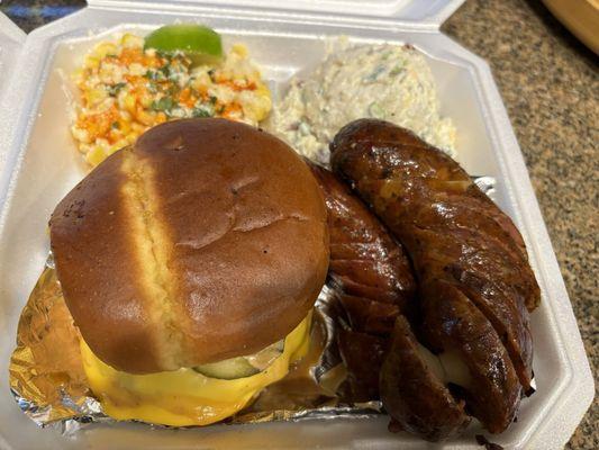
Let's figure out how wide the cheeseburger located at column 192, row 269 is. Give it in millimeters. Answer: 115 millimeters
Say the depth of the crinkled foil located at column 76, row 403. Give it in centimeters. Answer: 34.3 centimeters
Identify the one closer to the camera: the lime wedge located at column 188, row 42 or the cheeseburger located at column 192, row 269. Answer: the cheeseburger
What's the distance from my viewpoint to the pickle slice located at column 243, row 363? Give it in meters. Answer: 0.333 meters
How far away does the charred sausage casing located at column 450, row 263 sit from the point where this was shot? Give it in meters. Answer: 0.332 meters
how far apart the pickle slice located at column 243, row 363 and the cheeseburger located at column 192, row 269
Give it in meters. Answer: 0.062 meters
